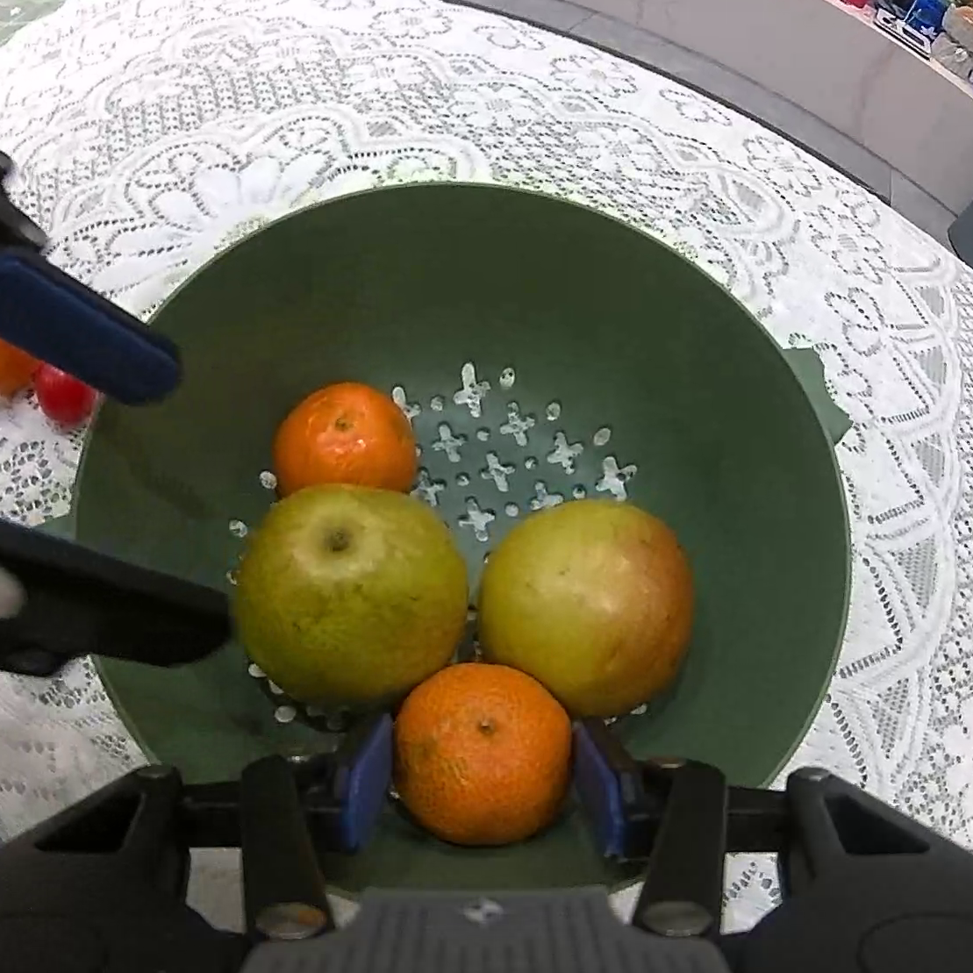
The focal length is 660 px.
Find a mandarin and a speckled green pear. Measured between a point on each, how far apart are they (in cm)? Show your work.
Mandarin: pixel (347, 437), depth: about 19.2 cm
Speckled green pear: pixel (351, 591), depth: about 14.9 cm
Gap across the image: about 4.6 cm
Depth gap = 19.2 - 14.9 = 4.3 cm
Straight-line distance = sqrt(gap across the image^2 + depth gap^2) = sqrt(4.6^2 + 4.3^2) = 6.3 cm
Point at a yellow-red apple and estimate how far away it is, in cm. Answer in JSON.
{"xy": [585, 601], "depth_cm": 16.6}
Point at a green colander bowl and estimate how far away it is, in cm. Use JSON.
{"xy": [582, 273], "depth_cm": 19.9}
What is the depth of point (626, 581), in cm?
16.8
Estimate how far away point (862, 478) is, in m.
0.269
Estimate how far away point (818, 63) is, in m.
1.001
